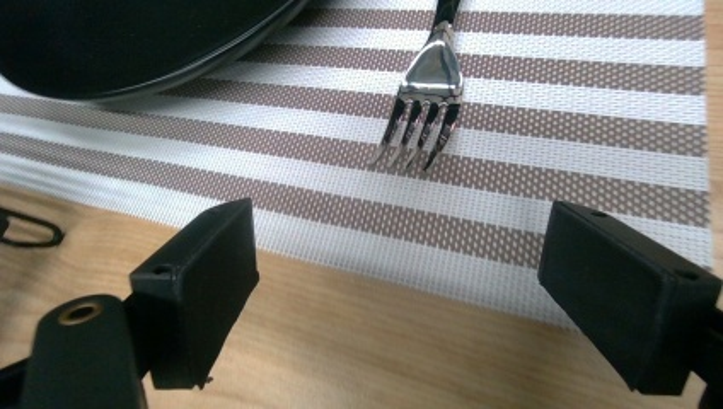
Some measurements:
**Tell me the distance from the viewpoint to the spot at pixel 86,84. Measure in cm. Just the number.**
15.6

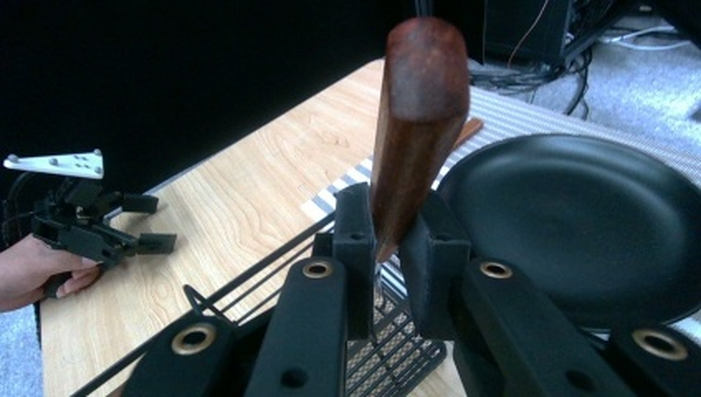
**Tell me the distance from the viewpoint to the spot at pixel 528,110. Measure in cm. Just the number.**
44.5

